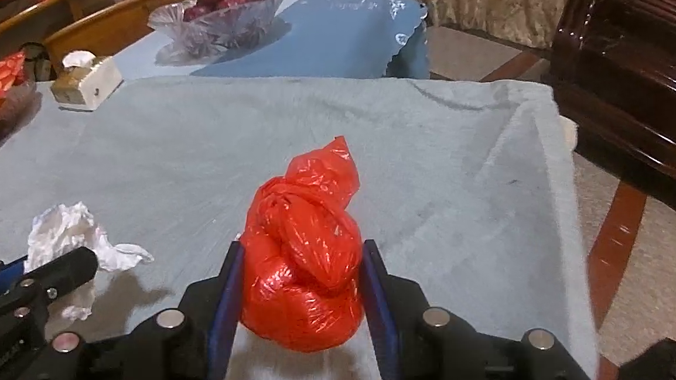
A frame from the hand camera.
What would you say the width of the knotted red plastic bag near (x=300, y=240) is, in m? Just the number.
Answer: 0.042
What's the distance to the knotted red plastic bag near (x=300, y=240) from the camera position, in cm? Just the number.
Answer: 11.4
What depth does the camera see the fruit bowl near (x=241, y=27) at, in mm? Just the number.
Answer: 547
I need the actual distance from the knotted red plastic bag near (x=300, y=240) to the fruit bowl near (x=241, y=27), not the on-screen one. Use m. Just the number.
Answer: 0.502
